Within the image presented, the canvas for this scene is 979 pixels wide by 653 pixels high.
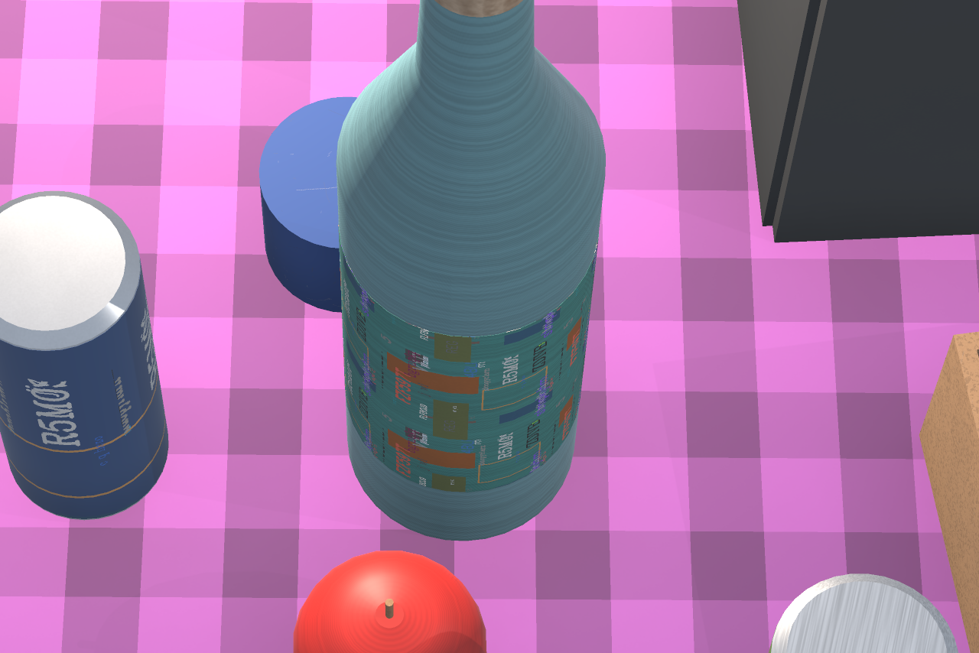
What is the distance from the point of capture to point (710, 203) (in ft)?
3.612

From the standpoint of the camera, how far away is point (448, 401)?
37.28 inches

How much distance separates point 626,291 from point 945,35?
162mm

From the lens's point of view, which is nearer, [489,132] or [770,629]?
[489,132]

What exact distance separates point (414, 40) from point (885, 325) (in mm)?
197

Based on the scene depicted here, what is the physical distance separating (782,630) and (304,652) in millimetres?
167

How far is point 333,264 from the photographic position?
1048 millimetres

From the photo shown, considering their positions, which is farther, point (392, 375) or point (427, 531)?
point (427, 531)

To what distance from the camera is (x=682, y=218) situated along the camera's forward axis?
1.098m

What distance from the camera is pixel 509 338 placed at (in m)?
0.913

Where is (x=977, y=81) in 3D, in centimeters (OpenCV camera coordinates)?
(15.5, -7.8, 100.5)

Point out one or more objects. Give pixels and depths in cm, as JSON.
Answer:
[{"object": "can", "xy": [76, 358], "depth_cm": 93.3}]

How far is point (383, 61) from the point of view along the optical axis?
3.687 feet

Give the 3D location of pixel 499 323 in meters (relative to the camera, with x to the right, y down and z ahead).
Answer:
(0.003, -0.001, 0.902)

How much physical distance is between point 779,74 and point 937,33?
0.249ft

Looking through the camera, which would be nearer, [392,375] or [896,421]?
[392,375]

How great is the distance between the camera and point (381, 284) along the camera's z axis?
0.899 meters

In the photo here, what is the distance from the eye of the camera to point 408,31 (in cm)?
113.0
